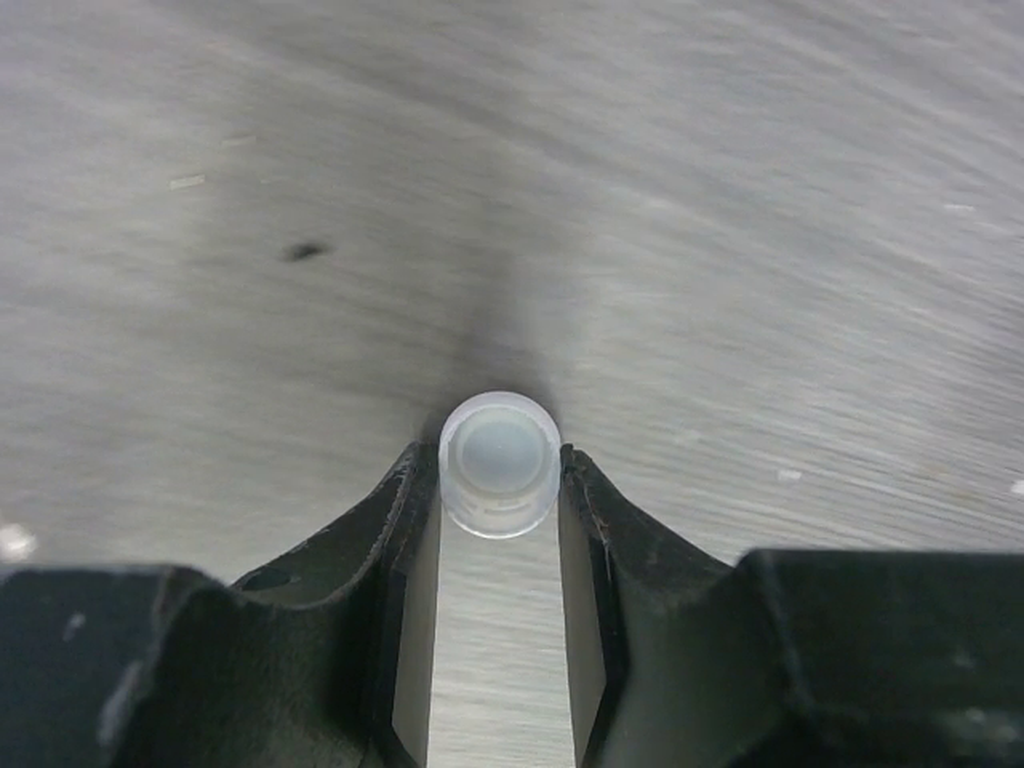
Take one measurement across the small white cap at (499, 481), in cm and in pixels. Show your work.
True size ≈ 3.7 cm
Edge pixels: (499, 392), (499, 538)
Size in the image = 538 − 392 = 146 px
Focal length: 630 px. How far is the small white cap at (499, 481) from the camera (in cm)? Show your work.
Distance = focal length × true size / size in the image = 630 × 3.7 / 146 = 16.0 cm
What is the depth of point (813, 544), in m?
0.184
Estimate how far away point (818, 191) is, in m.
0.144
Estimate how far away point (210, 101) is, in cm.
11.9
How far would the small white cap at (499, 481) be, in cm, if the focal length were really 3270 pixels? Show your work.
Distance = focal length × true size / size in the image = 3270 × 3.7 / 146 = 82.9 cm
